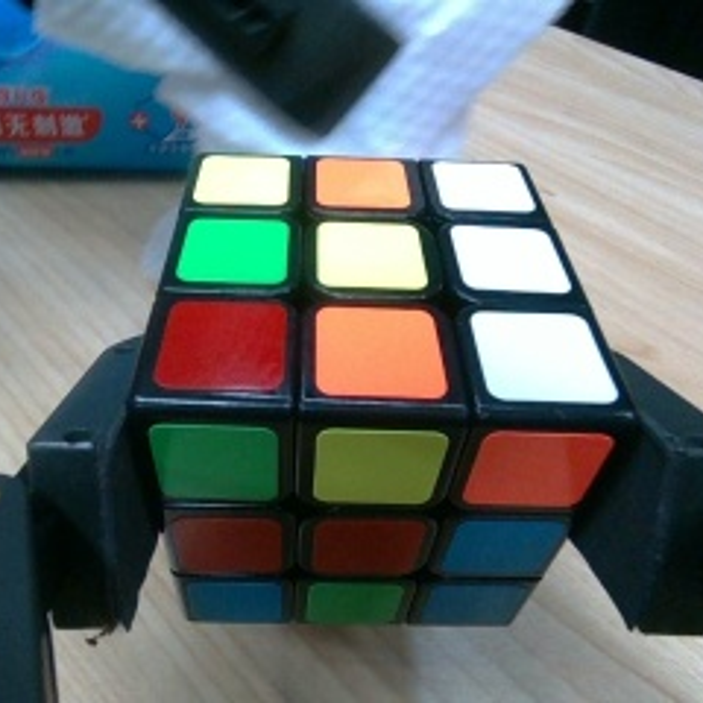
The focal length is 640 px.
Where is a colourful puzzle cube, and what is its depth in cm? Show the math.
Position in the image: (385, 414)
Edges: (136, 388), (625, 394)
Apparent size = √((625 - 136)² + (394 - 388)²) = 489 px
Real size ≈ 5.5 cm
Depth = focal length · real size / apparent size = 640 · 5.5 / 489 = 7.2 cm
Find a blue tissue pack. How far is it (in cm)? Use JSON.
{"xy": [10, 103], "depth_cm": 22.4}
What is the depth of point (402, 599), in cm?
9.4
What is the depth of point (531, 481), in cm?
7.7
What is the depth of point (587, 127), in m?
0.319
